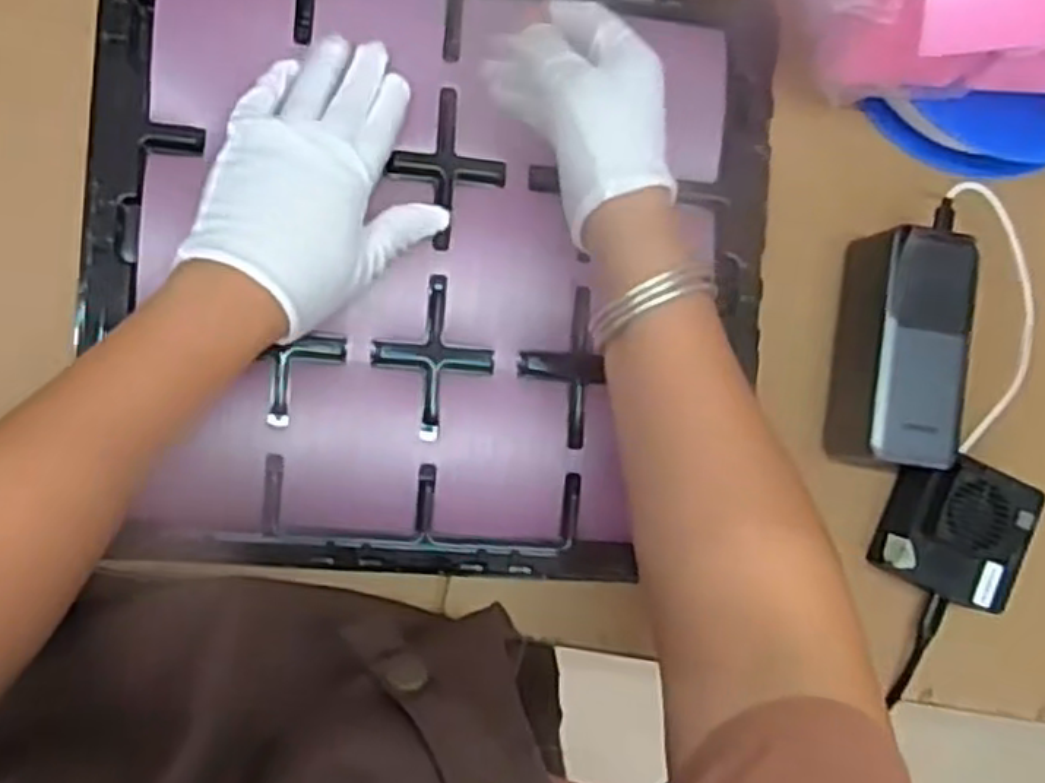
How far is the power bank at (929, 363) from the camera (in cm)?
54.4
